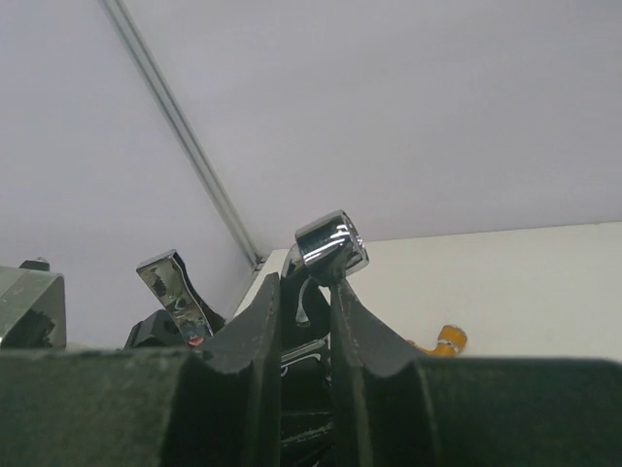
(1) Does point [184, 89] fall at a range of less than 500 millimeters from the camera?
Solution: no
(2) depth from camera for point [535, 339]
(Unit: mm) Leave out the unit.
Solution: 544
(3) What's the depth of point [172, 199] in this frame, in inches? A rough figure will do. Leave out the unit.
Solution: 31
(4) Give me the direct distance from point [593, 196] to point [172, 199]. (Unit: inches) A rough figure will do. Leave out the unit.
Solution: 31
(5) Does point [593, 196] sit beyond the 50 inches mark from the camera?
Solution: no
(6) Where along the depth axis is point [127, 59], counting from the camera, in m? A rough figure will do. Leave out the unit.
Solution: 0.72
